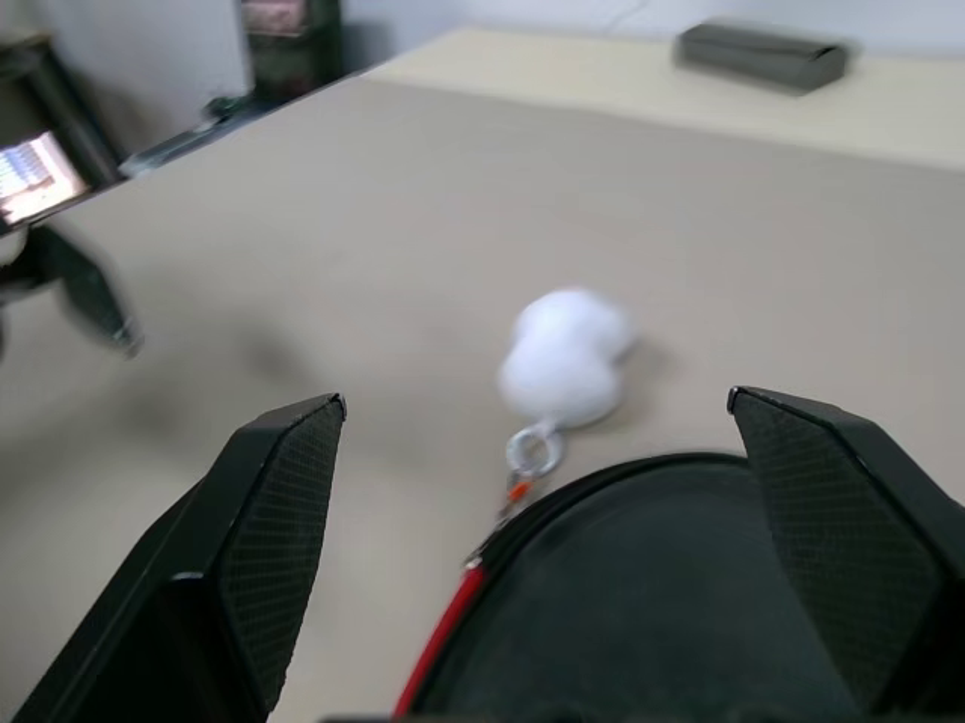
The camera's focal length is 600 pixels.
width of the pom-pom in scene	6 cm.
the pom-pom depth value	29 cm.
